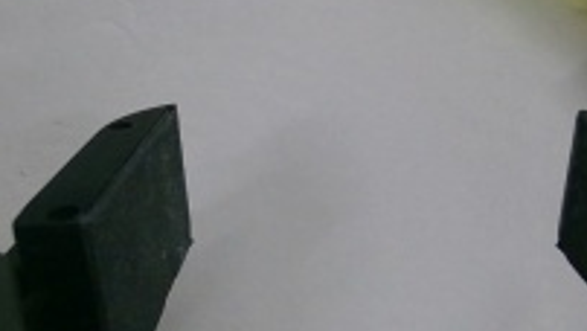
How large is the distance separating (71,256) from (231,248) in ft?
0.24

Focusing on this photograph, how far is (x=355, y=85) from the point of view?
7.48 inches

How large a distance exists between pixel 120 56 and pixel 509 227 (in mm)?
121

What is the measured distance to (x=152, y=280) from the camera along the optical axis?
0.09 meters

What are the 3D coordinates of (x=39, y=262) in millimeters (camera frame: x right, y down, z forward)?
(-29, 11, 73)

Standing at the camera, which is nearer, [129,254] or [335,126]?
[129,254]

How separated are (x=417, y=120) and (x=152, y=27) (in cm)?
8.2

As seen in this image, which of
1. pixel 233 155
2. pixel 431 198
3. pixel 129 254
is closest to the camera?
pixel 129 254

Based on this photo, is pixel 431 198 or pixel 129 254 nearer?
pixel 129 254

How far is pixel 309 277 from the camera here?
0.492ft

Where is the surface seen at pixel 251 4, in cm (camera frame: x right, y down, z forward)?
(-1.2, -4.8, 18.9)

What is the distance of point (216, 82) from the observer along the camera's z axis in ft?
0.55

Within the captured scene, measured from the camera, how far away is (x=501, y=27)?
0.793 ft

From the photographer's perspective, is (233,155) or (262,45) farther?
(262,45)

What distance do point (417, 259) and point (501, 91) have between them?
86mm

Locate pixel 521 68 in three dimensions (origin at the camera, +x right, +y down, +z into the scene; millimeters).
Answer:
(86, -37, 233)

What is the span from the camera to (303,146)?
17.0 cm

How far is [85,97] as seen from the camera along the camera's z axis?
5.89 inches

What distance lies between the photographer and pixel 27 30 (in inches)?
5.99

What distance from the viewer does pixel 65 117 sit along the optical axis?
145 millimetres

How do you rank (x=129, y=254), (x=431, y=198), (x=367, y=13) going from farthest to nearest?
(x=367, y=13), (x=431, y=198), (x=129, y=254)
